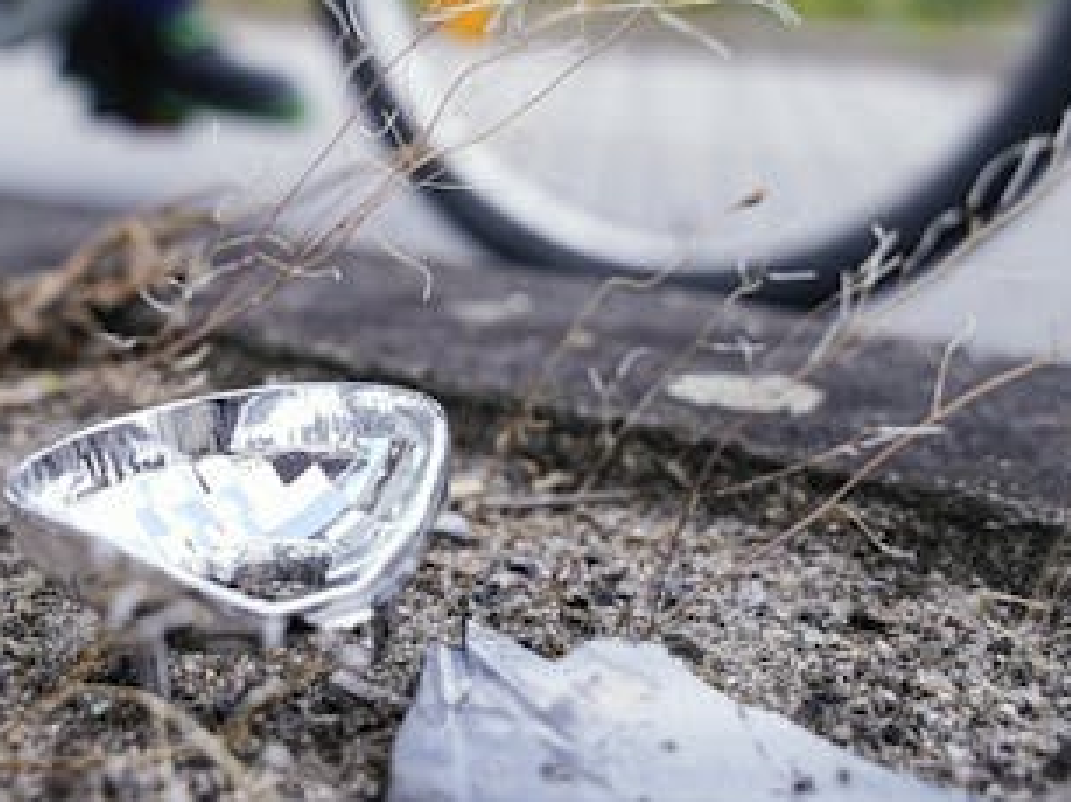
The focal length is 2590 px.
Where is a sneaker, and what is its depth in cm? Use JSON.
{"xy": [169, 71], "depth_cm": 256.8}
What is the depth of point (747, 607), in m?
1.440
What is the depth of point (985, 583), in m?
1.476
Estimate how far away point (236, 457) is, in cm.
138.3
